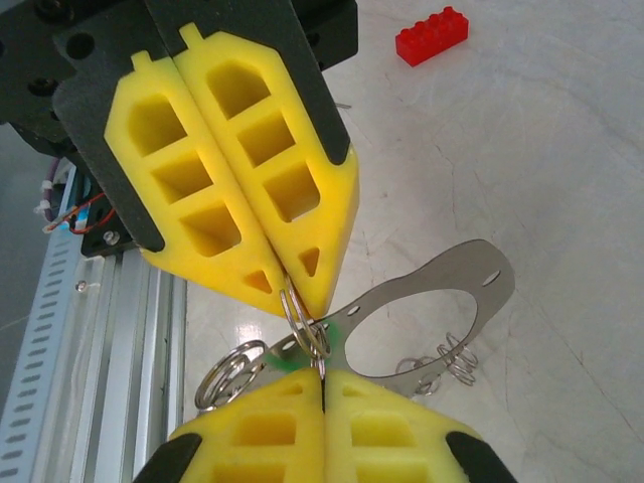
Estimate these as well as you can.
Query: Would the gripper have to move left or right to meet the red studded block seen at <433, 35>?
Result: Right
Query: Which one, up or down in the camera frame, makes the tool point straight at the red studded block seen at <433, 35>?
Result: Up
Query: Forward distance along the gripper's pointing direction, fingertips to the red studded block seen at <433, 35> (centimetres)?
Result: About 35.8 cm
